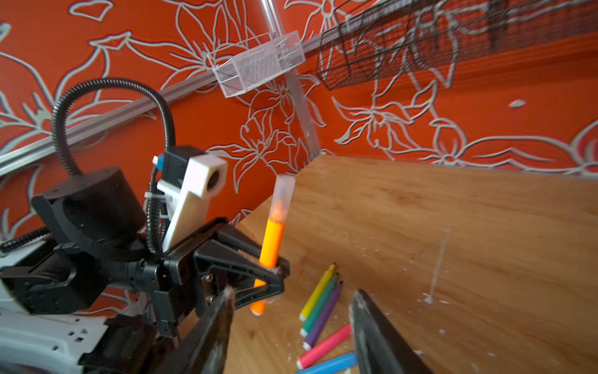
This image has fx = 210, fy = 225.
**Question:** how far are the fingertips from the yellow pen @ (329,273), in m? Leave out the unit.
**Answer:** 0.357

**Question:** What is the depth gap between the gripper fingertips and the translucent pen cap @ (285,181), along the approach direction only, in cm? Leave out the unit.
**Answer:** 8.7

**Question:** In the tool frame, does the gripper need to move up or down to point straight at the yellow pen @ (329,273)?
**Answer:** down

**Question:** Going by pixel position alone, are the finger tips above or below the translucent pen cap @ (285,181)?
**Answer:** below

